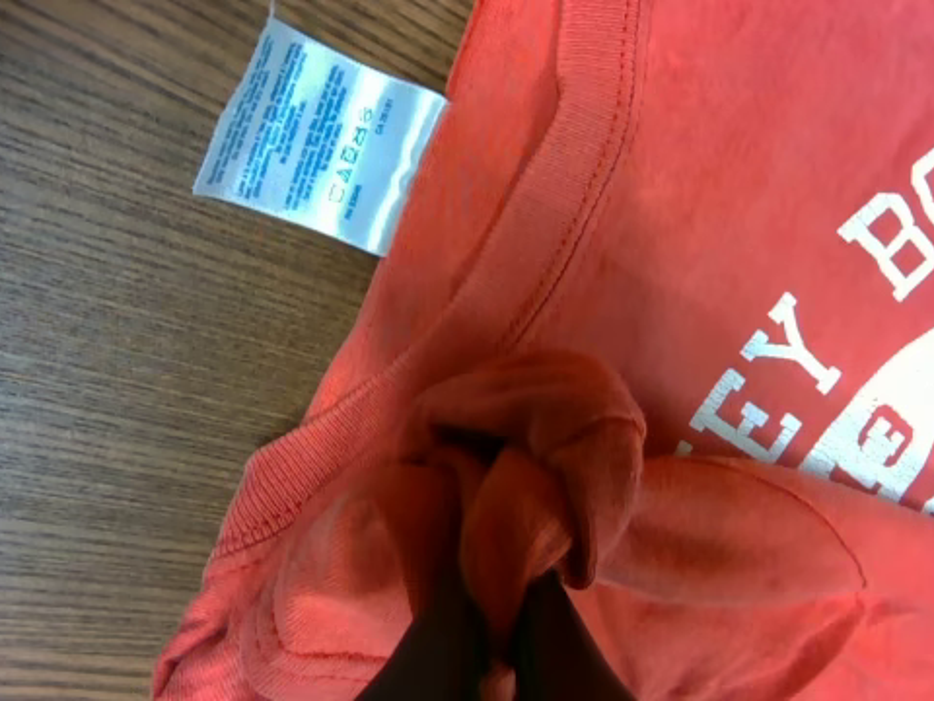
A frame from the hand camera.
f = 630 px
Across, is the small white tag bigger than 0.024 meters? yep
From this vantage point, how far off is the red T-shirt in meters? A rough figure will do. 0.17 meters
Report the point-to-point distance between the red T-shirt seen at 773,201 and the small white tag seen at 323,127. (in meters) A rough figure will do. 0.12 meters
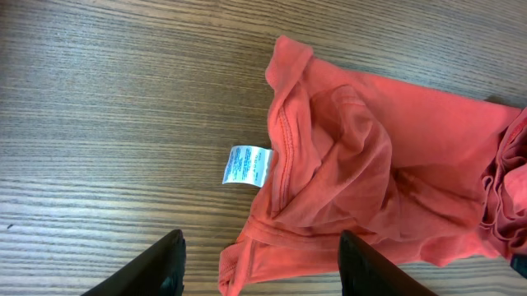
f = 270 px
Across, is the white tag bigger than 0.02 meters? yep
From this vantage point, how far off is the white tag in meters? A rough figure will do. 0.22 meters
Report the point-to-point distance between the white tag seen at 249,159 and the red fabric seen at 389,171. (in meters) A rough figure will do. 0.12 meters
